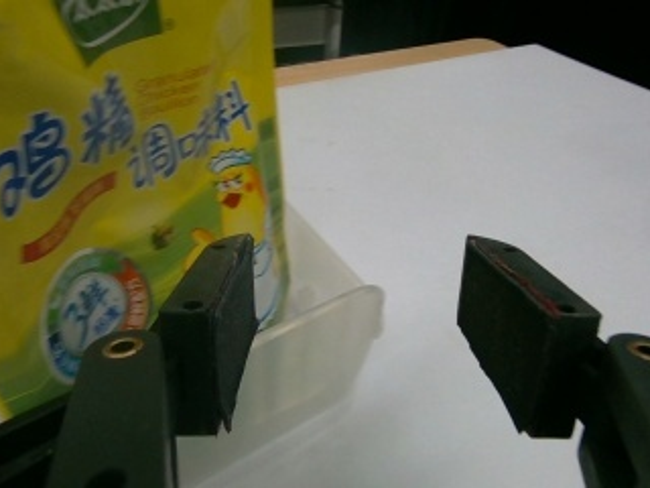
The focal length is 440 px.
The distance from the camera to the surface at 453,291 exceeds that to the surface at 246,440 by 0.086 metres.
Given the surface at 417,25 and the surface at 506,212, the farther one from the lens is the surface at 417,25.
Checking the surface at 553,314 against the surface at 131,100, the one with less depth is the surface at 553,314.
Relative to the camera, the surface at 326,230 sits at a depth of 0.303 metres.
